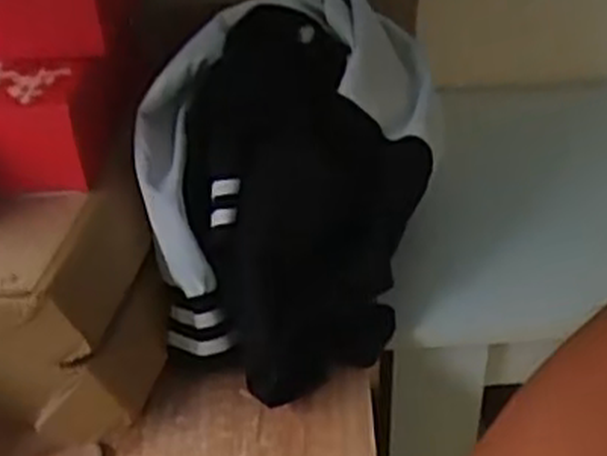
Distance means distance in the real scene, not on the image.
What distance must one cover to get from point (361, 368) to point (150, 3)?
353mm

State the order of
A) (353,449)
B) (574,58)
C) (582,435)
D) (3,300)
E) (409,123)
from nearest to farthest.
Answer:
(582,435) < (3,300) < (353,449) < (409,123) < (574,58)

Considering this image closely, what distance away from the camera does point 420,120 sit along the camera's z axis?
0.723 metres

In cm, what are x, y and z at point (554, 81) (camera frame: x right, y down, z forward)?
(27.8, -16.1, 102.4)

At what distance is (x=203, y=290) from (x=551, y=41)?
0.539 m

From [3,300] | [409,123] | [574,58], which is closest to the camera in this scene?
[3,300]

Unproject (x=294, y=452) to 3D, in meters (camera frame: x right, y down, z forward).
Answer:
(-0.006, 0.152, 0.608)

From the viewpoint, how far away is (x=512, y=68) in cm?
98.1

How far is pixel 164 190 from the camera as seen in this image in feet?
2.076

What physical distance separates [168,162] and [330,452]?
0.758 ft

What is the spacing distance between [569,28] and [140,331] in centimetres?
58.4

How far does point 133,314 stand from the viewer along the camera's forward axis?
656mm

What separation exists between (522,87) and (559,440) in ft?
2.401

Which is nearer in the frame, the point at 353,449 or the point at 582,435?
the point at 582,435

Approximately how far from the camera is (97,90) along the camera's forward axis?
0.643 meters

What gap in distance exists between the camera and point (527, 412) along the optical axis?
1.100 ft

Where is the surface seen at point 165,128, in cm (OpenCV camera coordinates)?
(-9.8, -7.0, 66.1)

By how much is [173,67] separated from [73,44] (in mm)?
72

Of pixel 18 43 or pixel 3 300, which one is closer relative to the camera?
pixel 3 300

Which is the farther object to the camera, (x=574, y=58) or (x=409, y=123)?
(x=574, y=58)

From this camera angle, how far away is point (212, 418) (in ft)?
2.081

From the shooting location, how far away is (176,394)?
0.651 m

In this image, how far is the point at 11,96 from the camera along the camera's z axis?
1.995ft
